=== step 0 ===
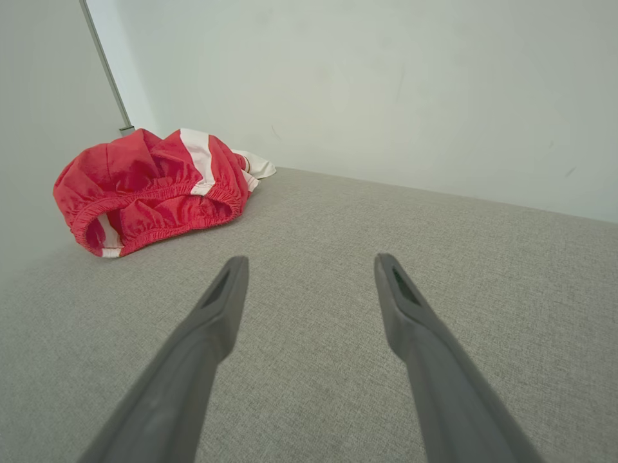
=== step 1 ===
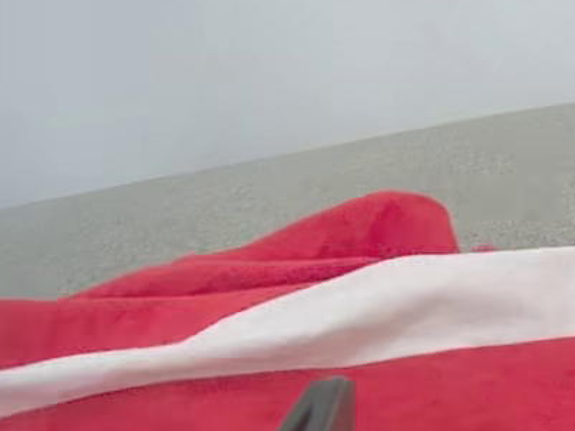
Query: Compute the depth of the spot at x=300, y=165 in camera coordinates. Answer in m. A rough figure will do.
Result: 0.45 m
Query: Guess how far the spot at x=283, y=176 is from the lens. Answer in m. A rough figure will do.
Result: 0.44 m
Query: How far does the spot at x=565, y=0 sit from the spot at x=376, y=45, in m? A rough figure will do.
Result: 0.16 m
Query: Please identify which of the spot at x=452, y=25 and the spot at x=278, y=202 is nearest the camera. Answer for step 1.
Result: The spot at x=278, y=202
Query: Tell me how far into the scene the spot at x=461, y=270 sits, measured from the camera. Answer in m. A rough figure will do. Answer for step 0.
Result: 0.25 m
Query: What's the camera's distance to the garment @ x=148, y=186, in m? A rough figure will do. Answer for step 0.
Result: 0.41 m
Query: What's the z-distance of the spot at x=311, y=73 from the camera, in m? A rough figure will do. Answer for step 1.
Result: 0.66 m
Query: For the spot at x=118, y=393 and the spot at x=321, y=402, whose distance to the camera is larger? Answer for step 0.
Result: The spot at x=118, y=393
